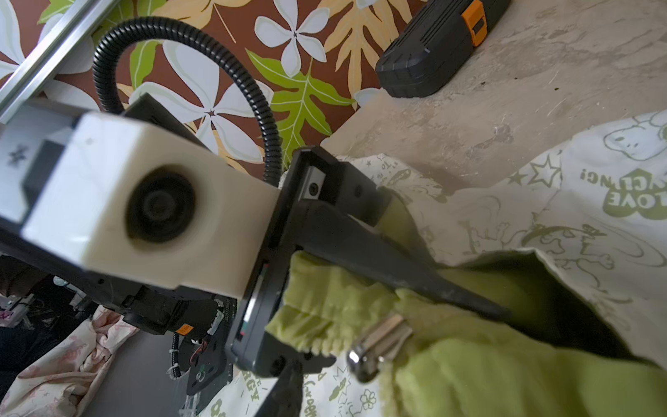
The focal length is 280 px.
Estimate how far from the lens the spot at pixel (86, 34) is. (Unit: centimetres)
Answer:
50.1
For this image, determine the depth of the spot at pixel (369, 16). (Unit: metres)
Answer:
0.600
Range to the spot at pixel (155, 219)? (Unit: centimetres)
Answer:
7.4
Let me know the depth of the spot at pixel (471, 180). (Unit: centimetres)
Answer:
30.6
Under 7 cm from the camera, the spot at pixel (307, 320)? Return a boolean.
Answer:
false
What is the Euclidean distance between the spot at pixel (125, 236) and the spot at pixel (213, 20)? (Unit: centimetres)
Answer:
60.5
